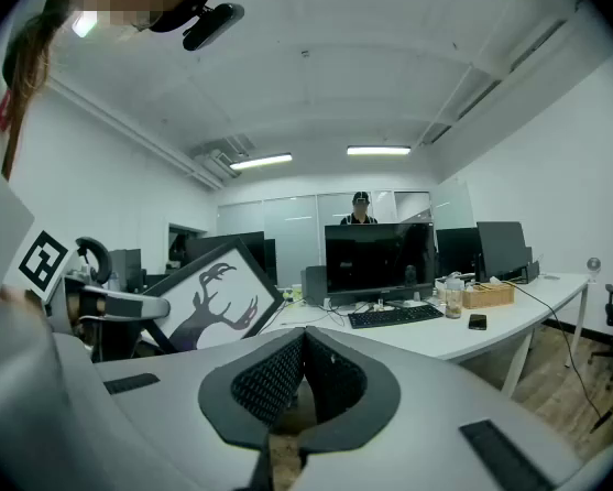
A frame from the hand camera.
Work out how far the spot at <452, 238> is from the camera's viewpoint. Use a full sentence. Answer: Looking through the camera, the spot at <452, 238> is about 110.6 cm away.
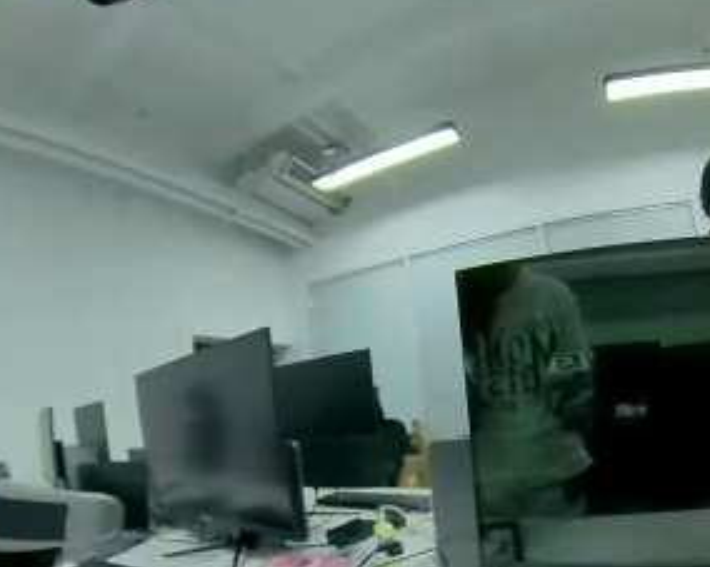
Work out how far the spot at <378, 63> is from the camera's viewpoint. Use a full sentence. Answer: Looking through the camera, the spot at <378, 63> is about 294.4 cm away.
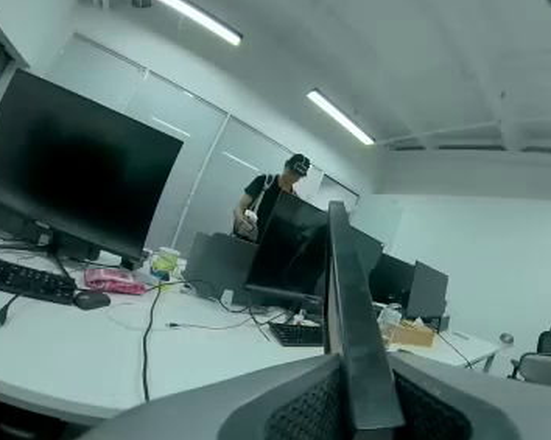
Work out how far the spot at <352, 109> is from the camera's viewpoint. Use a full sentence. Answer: Looking through the camera, the spot at <352, 109> is about 376.5 cm away.
